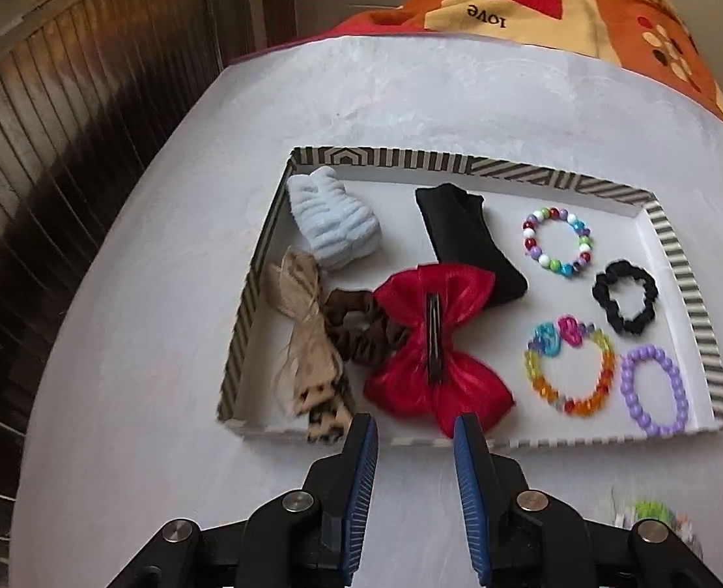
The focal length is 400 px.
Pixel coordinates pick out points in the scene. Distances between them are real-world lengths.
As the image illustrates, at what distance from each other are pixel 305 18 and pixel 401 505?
0.881 metres

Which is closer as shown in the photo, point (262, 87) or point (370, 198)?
point (370, 198)

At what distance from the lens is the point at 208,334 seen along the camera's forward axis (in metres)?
0.263

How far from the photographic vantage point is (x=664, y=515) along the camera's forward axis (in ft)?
0.554

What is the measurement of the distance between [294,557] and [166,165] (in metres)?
0.399

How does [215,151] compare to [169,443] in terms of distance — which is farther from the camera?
[215,151]

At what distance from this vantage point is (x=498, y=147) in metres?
0.372

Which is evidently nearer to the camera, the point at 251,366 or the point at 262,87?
the point at 251,366

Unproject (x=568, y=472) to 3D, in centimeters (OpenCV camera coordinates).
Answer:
(12.5, 10.9, 20.3)

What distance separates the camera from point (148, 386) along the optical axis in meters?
0.242

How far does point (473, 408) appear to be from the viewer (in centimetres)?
20.0

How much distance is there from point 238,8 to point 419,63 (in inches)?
16.99

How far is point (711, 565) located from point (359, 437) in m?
0.288

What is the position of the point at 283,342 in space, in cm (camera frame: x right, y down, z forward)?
(-5.1, 3.1, 25.6)

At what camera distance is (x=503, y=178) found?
12.49 inches

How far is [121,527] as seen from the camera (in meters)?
0.189

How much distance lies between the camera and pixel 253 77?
1.403 ft
